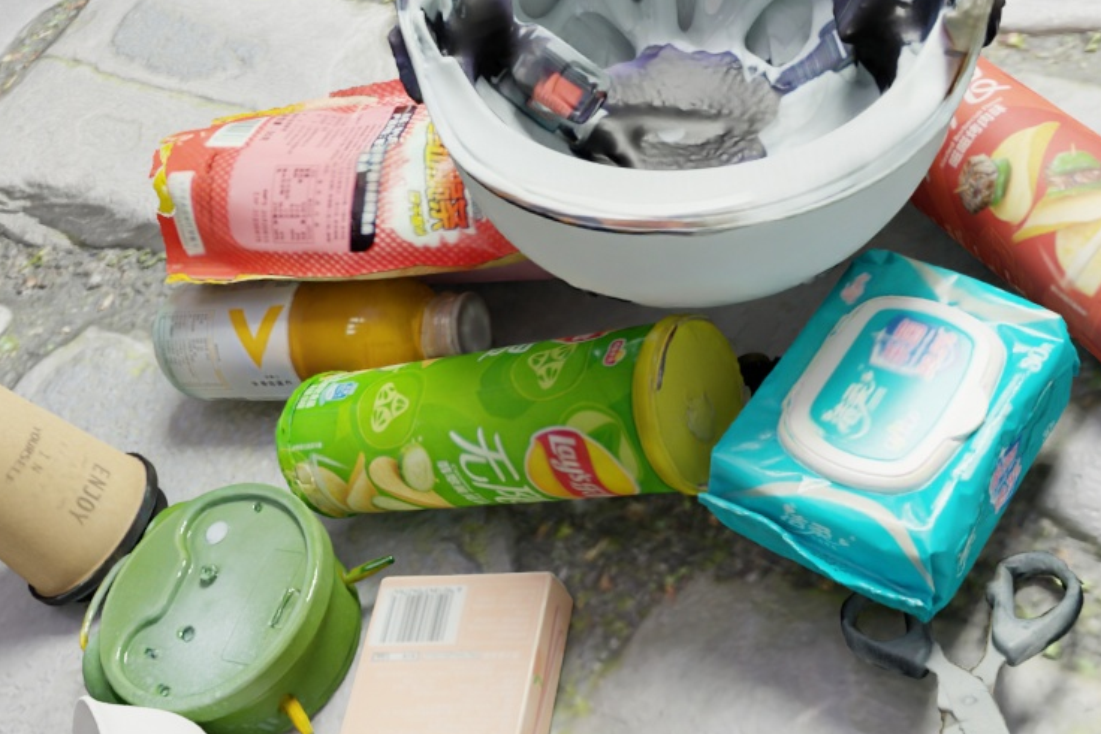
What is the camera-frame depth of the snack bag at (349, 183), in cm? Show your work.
Edge pixels: (169, 281), (548, 273)
Real span parallel to the image plane ~ 18.8 cm
Span in pixels = sqrt((548 - 169)**2 + (281 - 273)**2) = 379 px
Focal length ~ 1370 px
Distance from the camera = focal length * real span / span in pixels = 1370 * 18.8 / 379 = 68.0 cm
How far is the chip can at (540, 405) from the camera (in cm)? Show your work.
Edge pixels: (280, 474), (750, 393)
Real span parallel to the image plane ~ 20.8 cm
Span in pixels = sqrt((750 - 280)**2 + (474 - 393)**2) = 477 px
Distance from the camera = focal length * real span / span in pixels = 1370 * 20.8 / 477 = 59.7 cm
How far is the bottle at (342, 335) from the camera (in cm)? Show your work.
Edge pixels: (154, 343), (491, 337)
Real span parallel to the image plane ~ 17.6 cm
Span in pixels = sqrt((491 - 154)**2 + (343 - 337)**2) = 337 px
Distance from the camera = focal length * real span / span in pixels = 1370 * 17.6 / 337 = 71.5 cm
